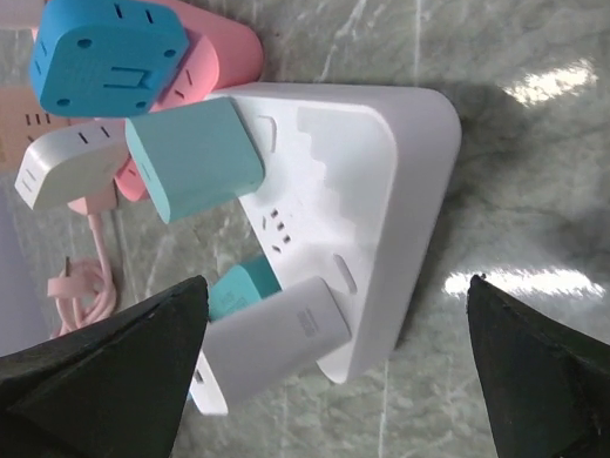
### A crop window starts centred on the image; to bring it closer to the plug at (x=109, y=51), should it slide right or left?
left

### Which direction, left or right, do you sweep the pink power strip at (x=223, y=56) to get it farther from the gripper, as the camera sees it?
left

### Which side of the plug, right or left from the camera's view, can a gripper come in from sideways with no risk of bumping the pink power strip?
left

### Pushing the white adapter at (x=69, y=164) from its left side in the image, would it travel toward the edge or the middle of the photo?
the middle

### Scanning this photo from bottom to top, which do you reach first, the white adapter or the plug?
the white adapter

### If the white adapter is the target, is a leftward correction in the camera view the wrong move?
no

